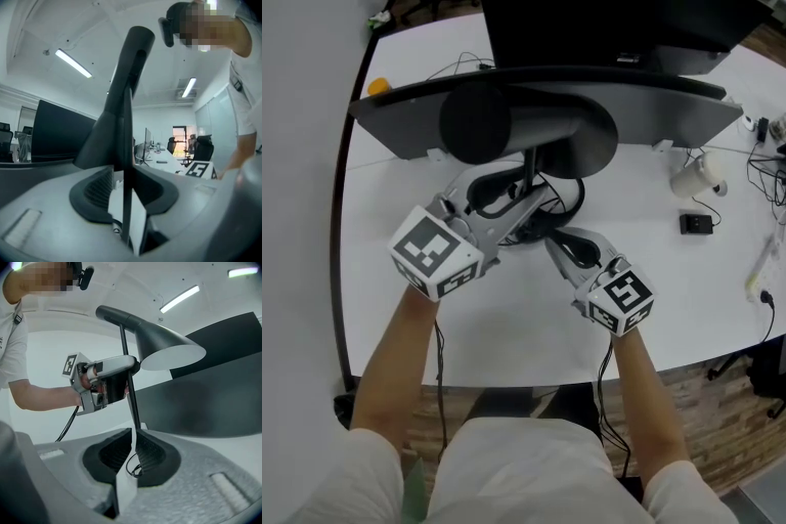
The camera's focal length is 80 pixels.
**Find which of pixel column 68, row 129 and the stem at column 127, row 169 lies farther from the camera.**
pixel column 68, row 129

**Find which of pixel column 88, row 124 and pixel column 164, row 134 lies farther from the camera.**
pixel column 164, row 134

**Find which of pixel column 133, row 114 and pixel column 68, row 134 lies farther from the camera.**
pixel column 133, row 114

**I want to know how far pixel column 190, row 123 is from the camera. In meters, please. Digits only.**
3.76

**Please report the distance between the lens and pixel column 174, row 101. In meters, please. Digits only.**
3.90

